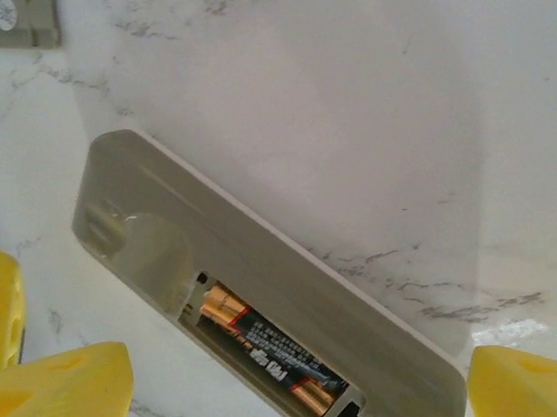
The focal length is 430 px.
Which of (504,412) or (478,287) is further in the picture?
(478,287)

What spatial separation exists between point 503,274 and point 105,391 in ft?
0.305

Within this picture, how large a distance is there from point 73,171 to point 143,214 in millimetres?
62

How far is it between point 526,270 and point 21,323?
0.525 ft

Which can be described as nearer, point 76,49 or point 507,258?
point 507,258

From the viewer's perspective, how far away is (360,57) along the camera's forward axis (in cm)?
10.3

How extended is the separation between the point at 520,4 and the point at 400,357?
0.085m

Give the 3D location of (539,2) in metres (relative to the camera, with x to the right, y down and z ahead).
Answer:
(0.053, -0.042, 0.083)

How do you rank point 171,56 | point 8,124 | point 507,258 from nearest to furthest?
point 507,258, point 171,56, point 8,124

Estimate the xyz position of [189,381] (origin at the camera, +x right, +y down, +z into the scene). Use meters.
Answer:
(-0.036, 0.070, 0.174)

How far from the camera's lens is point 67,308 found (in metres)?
0.200

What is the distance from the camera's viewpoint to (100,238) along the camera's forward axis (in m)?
0.136

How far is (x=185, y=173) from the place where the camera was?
127 mm

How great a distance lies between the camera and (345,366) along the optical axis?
10.8 centimetres

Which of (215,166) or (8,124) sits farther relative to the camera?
(8,124)

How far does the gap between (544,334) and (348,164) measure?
0.065 m

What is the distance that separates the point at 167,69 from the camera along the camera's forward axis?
5.21 inches

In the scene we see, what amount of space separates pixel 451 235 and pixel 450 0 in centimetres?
5.5

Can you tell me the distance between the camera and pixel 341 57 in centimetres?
10.6

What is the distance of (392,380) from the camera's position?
0.347 ft

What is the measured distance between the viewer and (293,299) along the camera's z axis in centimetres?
11.2

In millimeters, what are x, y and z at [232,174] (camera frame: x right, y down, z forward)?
(-14, -10, 133)

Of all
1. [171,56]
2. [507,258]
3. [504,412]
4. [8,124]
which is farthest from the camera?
[8,124]
